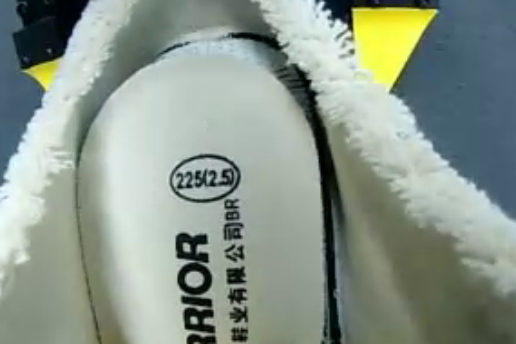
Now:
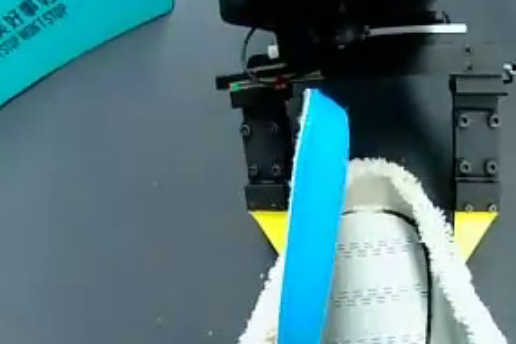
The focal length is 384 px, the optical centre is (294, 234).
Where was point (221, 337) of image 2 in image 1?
hidden
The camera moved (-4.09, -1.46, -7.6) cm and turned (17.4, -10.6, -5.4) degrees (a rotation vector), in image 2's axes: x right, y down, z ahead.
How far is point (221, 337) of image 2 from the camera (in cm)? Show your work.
In image 1: hidden, so can't triangulate
Estimated depth: about 20.4 cm
